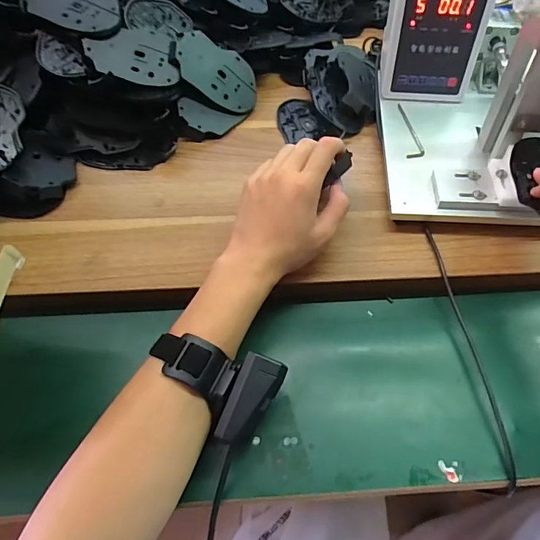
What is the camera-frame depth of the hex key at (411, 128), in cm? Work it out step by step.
Edges: (400, 103), (409, 159)
True span across the line of sight: about 6.9 cm
Apparent span = sqrt((409 - 400)^2 + (159 - 103)^2) = 57 px
Focal length: about 420 px
Distance from the camera = focal length * true span / apparent span = 420 * 6.9 / 57 = 50.8 cm
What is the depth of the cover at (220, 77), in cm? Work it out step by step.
Edges: (176, 40), (255, 102)
True span across the line of sight: about 13.0 cm
Apparent span = sqrt((255 - 176)^2 + (102 - 40)^2) = 100 px
Distance from the camera = focal length * true span / apparent span = 420 * 13.0 / 100 = 54.6 cm
